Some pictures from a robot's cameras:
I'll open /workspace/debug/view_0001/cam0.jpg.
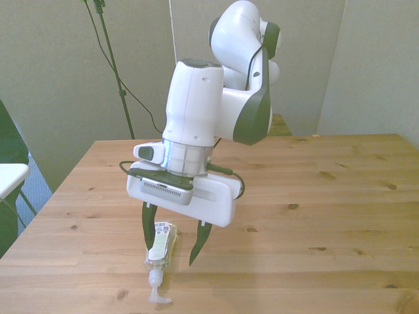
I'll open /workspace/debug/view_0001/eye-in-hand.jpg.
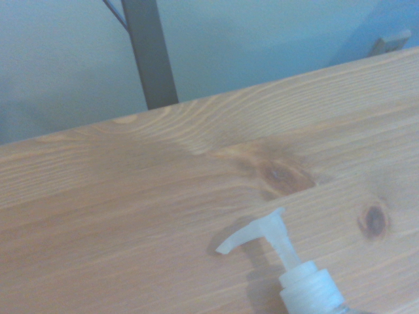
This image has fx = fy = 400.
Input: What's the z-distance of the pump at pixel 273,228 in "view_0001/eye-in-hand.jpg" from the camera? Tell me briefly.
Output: 22.8 centimeters from the camera.
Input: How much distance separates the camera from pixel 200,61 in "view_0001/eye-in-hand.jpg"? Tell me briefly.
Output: Roughly 70.8 centimeters.
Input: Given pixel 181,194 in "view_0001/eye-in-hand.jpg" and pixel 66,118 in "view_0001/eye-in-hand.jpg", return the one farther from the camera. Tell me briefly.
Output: Pixel 66,118 in "view_0001/eye-in-hand.jpg" is further away.
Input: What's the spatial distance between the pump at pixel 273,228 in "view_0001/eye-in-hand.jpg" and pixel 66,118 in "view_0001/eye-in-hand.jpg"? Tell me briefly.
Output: About 55.9 centimeters, straight-line.
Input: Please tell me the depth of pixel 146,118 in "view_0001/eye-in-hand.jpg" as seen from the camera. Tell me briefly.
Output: About 26.5 centimeters from the camera.
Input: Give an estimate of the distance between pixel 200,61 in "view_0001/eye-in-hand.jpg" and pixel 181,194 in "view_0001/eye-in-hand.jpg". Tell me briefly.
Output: ~50.7 centimeters
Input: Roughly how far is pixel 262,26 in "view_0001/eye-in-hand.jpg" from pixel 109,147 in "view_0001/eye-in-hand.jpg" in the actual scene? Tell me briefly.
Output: The distance is about 51.5 centimeters.
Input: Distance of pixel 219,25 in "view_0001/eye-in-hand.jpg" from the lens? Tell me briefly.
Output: Somewhere near 64.9 centimeters.
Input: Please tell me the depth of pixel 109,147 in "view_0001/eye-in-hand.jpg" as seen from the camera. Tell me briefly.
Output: Depth: 25.2 centimeters.
